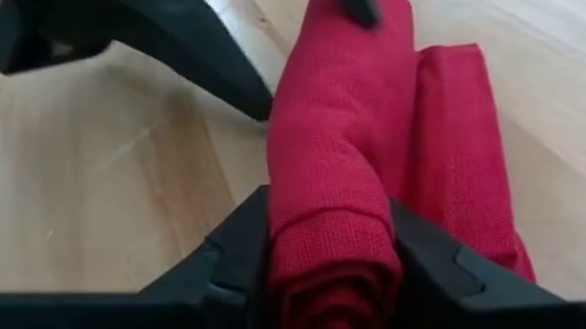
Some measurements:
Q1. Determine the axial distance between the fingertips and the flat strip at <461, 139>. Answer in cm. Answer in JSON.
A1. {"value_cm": 0.6}

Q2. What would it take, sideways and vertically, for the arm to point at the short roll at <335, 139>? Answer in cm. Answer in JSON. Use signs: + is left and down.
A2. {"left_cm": -0.1, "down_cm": -2.2}

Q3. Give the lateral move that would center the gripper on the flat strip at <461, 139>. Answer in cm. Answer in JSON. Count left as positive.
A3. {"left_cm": -3.5}

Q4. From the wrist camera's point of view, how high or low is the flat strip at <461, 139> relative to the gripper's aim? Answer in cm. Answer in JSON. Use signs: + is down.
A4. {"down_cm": -1.4}

